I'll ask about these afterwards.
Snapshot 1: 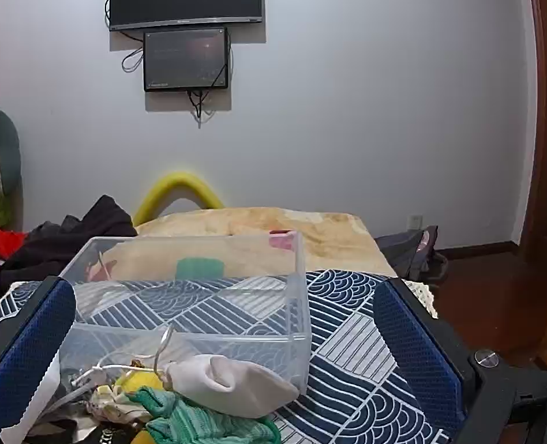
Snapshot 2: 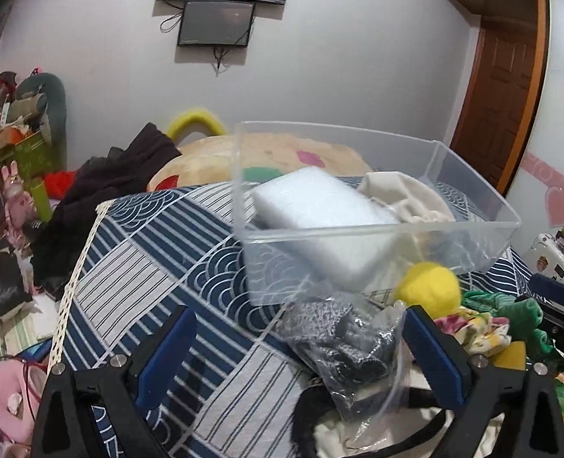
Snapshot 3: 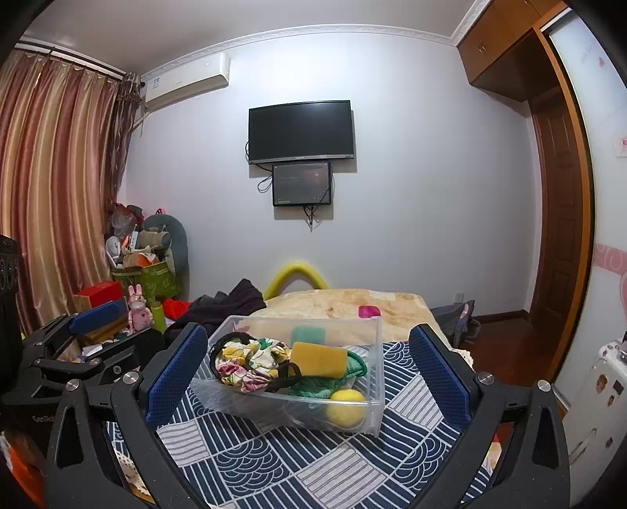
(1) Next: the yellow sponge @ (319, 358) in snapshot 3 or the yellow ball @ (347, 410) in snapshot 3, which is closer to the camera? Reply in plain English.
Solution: the yellow ball
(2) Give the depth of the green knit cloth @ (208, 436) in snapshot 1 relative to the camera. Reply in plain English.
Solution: It's 19.2 cm away.
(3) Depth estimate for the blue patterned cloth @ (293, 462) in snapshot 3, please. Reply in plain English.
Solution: It's 19.7 cm away.
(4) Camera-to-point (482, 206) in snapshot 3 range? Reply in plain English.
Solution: Depth: 144.7 cm.
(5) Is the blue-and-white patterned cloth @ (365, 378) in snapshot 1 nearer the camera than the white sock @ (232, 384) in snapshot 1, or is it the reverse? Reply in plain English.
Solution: I'd say the white sock.
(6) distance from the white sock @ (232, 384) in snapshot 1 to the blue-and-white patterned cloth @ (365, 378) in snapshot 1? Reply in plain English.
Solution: About 13.9 cm, straight-line.
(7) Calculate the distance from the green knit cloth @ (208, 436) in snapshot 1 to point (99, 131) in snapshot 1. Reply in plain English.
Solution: Around 168.3 cm, point to point.
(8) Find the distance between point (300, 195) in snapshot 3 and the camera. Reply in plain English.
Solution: 154.6 cm from the camera.
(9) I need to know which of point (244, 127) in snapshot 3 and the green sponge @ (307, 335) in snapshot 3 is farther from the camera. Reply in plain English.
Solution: Point (244, 127) in snapshot 3 is deeper.
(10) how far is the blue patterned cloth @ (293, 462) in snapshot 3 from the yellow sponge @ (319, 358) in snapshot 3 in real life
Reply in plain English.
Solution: Around 13.0 cm, point to point.
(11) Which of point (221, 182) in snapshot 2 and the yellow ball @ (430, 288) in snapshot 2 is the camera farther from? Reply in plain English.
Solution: Point (221, 182) in snapshot 2 is more distant.
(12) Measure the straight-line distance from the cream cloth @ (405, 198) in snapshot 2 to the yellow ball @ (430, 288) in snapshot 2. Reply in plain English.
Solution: ~8.9 cm
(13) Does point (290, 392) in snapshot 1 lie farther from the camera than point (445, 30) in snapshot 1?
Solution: no
